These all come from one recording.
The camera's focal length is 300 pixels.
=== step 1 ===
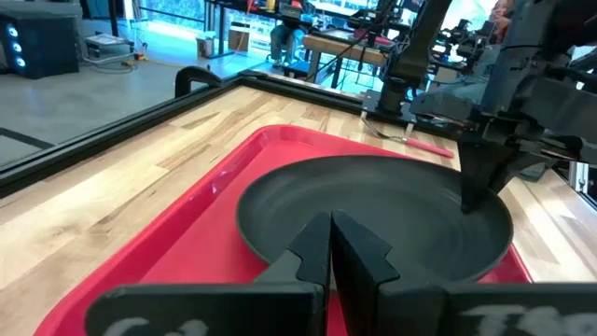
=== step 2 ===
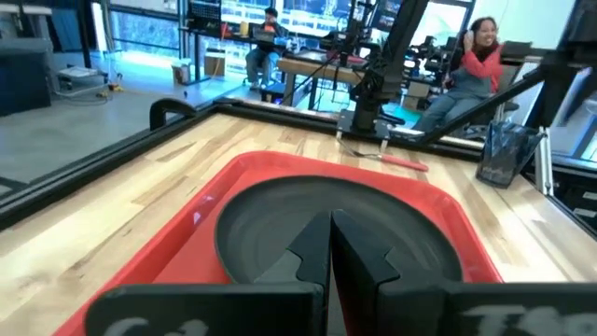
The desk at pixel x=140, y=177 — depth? 429 mm
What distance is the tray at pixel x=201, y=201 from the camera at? 370 mm
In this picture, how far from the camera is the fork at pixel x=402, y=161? 621 mm
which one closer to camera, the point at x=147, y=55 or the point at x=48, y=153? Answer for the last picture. The point at x=48, y=153
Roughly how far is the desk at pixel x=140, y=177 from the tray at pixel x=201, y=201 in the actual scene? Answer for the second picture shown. 125 mm
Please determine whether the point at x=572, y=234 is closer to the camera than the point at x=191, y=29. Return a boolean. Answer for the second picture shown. True
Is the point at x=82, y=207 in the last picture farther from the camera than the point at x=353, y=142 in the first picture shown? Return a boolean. False
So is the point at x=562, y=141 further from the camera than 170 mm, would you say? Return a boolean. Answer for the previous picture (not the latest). True
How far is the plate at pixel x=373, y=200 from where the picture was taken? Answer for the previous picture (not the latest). 377 mm
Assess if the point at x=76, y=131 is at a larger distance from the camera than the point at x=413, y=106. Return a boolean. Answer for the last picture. False
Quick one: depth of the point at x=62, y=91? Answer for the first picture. 2553 mm
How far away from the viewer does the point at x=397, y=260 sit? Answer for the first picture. 68 mm
